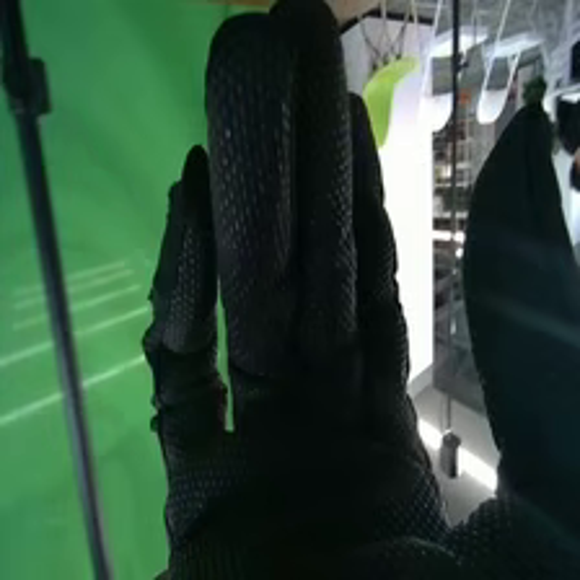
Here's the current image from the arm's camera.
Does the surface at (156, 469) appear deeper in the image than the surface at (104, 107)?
Yes

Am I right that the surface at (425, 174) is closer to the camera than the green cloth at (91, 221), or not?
No

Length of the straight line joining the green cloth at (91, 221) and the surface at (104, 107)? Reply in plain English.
The surface at (104, 107) lies at a distance from the green cloth at (91, 221) of about 226 millimetres.

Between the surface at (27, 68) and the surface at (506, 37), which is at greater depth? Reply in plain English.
In terms of distance to the camera, between the surface at (27, 68) and the surface at (506, 37) the larger belongs to the surface at (506, 37).

